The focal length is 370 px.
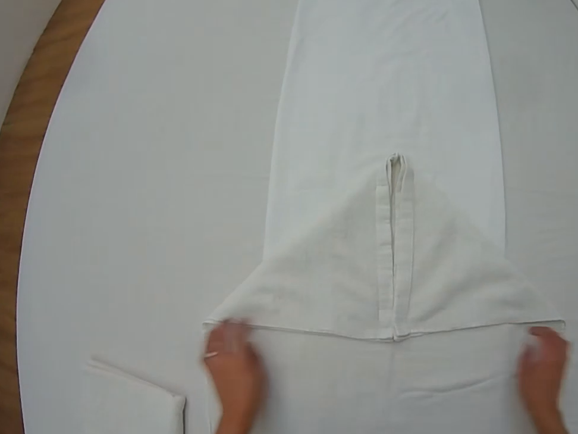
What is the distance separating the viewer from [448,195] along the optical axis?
1.912 ft

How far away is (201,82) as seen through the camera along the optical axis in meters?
0.689

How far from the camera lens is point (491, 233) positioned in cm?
55.1

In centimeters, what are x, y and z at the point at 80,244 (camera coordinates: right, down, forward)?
(-43.4, 4.8, 66.4)

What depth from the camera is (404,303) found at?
553mm

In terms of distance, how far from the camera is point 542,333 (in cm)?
46.1

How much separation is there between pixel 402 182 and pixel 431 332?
25.2 cm

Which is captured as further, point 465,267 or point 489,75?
point 489,75

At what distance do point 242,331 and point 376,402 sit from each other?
0.246m

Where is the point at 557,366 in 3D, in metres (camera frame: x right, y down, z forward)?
(0.402, 0.231, 0.414)

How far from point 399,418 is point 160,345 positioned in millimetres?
432

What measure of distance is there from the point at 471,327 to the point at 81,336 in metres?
0.732

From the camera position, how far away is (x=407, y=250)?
572 mm

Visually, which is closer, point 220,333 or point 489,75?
point 220,333

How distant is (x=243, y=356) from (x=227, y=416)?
96 mm

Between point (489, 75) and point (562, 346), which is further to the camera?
point (489, 75)

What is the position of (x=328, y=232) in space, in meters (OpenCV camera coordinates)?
(0.065, 0.026, 0.598)

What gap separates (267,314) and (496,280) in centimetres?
38.3

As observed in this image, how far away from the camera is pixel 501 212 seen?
558 mm

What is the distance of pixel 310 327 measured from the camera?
57.2cm

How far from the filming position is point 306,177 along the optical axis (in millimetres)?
628
